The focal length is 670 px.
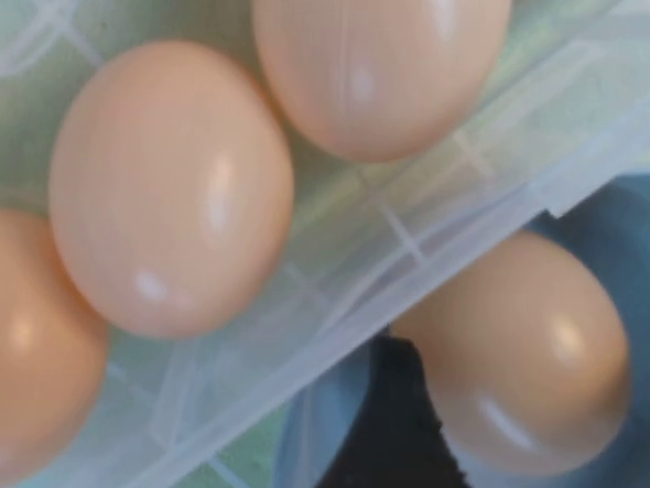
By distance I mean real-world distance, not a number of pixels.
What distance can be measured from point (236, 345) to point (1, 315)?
58 millimetres

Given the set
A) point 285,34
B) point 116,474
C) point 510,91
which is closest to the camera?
point 285,34

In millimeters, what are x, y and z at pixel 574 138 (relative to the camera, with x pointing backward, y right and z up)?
(-147, 54, 23)

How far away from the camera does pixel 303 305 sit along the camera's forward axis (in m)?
0.156

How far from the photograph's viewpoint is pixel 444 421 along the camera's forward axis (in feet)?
0.395

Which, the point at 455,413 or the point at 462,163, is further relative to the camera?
the point at 462,163

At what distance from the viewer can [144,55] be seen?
111 mm

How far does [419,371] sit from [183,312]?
0.040m

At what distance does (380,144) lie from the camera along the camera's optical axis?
0.367ft

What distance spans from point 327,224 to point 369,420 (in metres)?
0.072

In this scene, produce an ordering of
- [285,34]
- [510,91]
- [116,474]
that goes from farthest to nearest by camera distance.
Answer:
[116,474] → [510,91] → [285,34]

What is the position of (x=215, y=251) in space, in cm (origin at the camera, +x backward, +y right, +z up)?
(-11.0, -1.8, -0.1)

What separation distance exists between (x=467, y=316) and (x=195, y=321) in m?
0.047

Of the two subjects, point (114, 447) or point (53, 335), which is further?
point (114, 447)

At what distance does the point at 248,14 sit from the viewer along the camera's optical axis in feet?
0.452

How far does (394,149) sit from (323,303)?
5.4 cm

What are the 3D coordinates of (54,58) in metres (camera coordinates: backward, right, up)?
(-0.139, -0.056, 0.038)

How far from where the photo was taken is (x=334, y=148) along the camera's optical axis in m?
0.116

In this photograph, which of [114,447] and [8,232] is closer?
[8,232]

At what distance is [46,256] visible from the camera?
4.77 inches

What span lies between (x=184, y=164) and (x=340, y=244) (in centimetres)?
5.4

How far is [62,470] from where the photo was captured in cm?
16.8

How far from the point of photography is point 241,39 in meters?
0.139
